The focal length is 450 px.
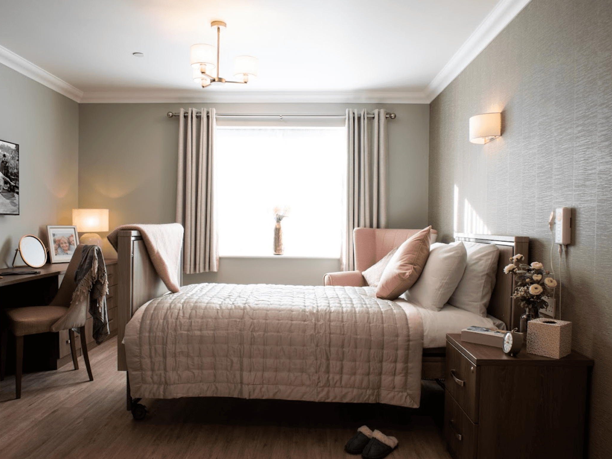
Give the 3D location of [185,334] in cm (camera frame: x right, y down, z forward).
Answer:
(-67, 59, 250)

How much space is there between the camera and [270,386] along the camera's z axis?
2.47m

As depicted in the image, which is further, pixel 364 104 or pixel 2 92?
pixel 364 104

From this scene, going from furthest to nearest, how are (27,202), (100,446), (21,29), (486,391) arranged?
(27,202) → (21,29) → (100,446) → (486,391)

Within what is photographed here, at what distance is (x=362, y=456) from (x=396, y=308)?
0.81m

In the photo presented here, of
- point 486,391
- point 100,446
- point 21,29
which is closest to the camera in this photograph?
point 486,391

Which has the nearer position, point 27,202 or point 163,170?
point 27,202

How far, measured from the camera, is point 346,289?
328 centimetres

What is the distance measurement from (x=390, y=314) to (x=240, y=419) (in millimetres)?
1087

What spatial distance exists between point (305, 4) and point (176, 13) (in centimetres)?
87

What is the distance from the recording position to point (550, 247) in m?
2.36

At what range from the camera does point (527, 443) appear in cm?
193

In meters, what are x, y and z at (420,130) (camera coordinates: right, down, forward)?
(1.25, -1.08, 4.93)

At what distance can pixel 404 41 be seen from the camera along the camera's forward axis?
11.4 ft

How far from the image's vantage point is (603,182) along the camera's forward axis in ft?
6.31

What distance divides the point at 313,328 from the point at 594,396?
1.33m

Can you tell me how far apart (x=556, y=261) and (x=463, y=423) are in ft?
3.07

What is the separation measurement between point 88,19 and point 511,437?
3534 millimetres

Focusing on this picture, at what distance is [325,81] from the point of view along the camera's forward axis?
4.47 meters

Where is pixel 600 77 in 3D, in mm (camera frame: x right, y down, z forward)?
(1269, -655, 1953)

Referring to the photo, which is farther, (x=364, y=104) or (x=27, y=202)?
(x=364, y=104)

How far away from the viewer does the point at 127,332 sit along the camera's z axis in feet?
8.28

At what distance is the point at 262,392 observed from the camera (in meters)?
2.47
